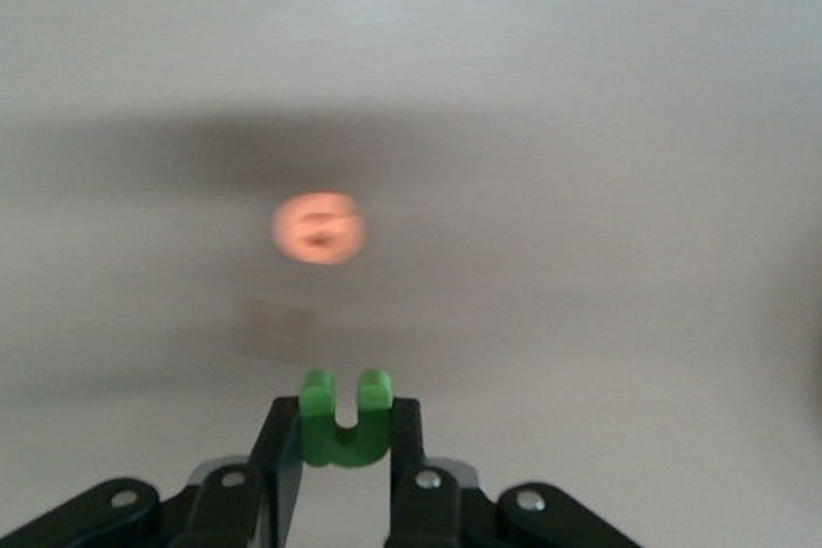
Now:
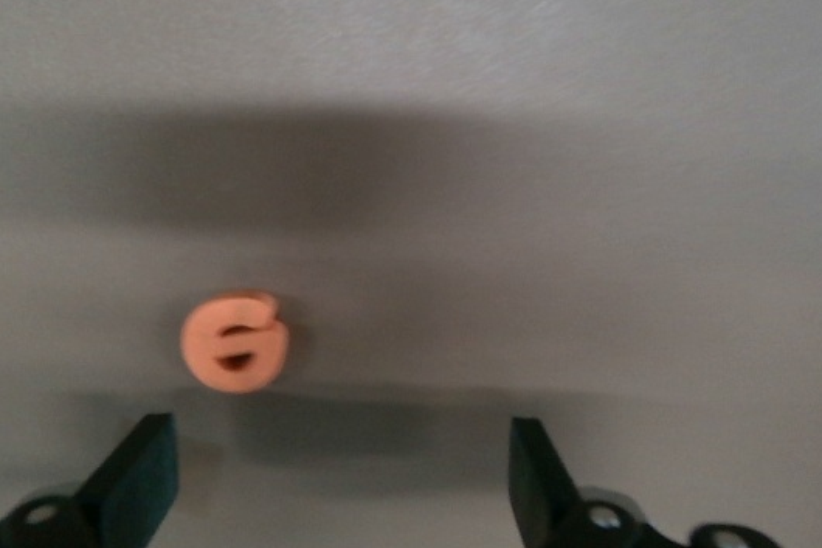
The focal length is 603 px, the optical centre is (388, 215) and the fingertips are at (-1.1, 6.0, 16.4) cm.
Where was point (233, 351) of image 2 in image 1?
[315, 232]
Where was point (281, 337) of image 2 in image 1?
[357, 221]
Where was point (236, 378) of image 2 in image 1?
[320, 252]
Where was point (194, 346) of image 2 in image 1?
[282, 233]
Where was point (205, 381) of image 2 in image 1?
[295, 257]
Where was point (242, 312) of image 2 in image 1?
[319, 203]
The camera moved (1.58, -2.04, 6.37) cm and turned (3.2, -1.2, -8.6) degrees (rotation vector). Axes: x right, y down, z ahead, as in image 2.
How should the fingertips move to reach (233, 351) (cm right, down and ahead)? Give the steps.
Match in image 1: (315, 232)
Lens distortion: small
With the camera's turn undone = (315, 232) rotated by (-3.2, 1.2, 8.6) degrees = (323, 255)
Disparity in y = 255 − 351 = -96 px
Pixels from centre = 255 − 215 = 40 px
Depth = (focal length × move down − pixels from centre × move ahead) / disparity = (603 × (-2.04) − 40 × 6.37) / (-96) = (-1230.12 − 254.8) / (-96) = -1484.92 / (-96) = 15.5 cm
Right of the camera = (x − centre x) × depth / focal length = (233 − 388) × 15.5 / 603 = -4.0 cm
Down from the camera = (y − centre y) × depth / focal length = (351 − 215) × 15.5 / 603 = 3.5 cm
From the fingertips = (right, down, depth) − fingertips = (-4.0, 3.5, 15.5) − (-1.1, 6.0, 16.4) = (-2.9, -2.5, -0.9) cm
Between the fingers? no
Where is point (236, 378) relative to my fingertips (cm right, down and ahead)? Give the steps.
Match in image 1: (320, 252)
Lens distortion: small
With the camera's turn undone = (320, 252) rotated by (-3.2, 1.2, 8.6) degrees = (325, 276)
Disparity in y = 276 − 378 = -102 px
Pixels from centre = 276 − 215 = 61 px
Depth = (focal length × move down − pixels from centre × move ahead) / disparity = (603 × (-2.04) − 61 × 6.37) / (-102) = (-1230.12 − 388.57) / (-102) = -1618.69 / (-102) = 15.9 cm
Right of the camera = (x − centre x) × depth / focal length = (236 − 388) × 15.9 / 603 = -4.0 cm
Down from the camera = (y − centre y) × depth / focal length = (378 − 215) × 15.9 / 603 = 4.3 cm
From the fingertips = (right, down, depth) − fingertips = (-4.0, 4.3, 15.9) − (-1.1, 6.0, 16.4) = (-2.9, -1.7, -0.5) cm
Between the fingers? maybe
